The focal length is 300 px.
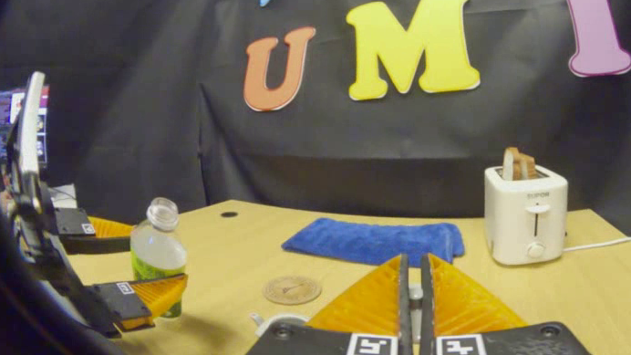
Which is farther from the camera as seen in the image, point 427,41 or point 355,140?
point 355,140

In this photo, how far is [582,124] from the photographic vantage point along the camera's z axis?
1.309ft

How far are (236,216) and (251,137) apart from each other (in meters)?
0.307

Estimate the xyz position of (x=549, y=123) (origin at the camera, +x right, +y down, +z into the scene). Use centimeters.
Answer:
(46.8, -11.0, 44.7)

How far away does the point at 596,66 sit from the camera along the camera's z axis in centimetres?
32.9

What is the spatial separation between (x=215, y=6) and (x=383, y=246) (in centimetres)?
133.5

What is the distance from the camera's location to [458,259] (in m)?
0.463

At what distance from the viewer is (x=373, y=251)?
0.541 meters

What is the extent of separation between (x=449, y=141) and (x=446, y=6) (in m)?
0.383

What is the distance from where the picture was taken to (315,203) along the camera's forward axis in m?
0.874

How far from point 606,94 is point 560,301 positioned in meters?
0.472

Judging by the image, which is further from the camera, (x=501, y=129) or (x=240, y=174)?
(x=240, y=174)

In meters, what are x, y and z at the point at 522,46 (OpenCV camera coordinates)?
(0.420, -0.305, 0.439)

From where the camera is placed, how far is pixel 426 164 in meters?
0.640

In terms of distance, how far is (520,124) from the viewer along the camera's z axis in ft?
1.604

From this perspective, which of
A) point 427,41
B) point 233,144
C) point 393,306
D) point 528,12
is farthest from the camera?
point 233,144

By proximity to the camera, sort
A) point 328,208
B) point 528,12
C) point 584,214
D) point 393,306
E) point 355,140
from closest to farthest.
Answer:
point 393,306 → point 528,12 → point 584,214 → point 355,140 → point 328,208

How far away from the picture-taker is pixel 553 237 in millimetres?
331

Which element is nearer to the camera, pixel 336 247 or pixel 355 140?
pixel 336 247

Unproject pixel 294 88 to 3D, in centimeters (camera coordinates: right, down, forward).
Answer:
(-7.5, -29.8, 85.7)

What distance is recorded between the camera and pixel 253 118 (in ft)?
3.205

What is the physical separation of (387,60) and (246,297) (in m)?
0.666

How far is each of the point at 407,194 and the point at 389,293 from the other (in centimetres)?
61.4
